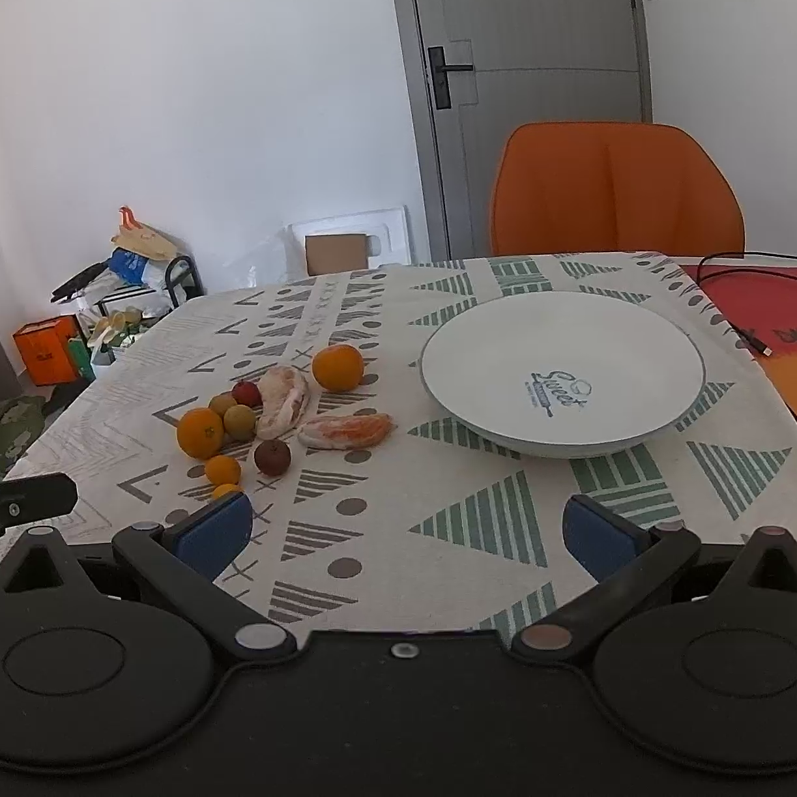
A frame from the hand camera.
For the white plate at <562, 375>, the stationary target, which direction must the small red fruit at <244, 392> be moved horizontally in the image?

right

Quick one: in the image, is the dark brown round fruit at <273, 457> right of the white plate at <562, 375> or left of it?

left

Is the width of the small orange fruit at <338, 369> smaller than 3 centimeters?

no

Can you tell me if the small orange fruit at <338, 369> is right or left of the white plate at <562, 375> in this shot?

left

